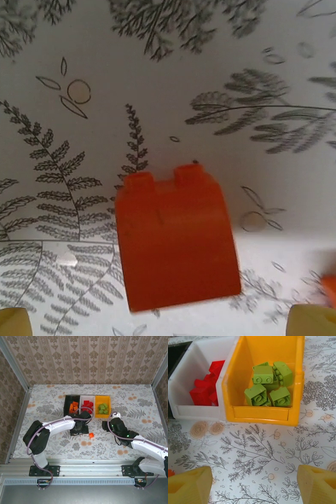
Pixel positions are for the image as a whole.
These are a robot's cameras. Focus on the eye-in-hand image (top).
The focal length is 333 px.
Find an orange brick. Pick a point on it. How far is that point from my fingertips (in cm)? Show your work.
Where the fingertips would meet: at (160, 320), depth ≈ 9.4 cm
Orange brick: at (175, 237), depth ≈ 9.1 cm
Forward = object depth − fingertip depth = 9.1 − 9.4 = -0.3 cm
Right of the fingertips ≈ 0.4 cm
Down from the fingertips ≈ -2.4 cm
Total distance = √(forward² + right² + down²) = √((-0.3)² + 0.4² + (-2.4)²) = 2.5 cm
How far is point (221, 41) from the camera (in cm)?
10.1
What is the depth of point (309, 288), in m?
0.128
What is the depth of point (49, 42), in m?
0.099
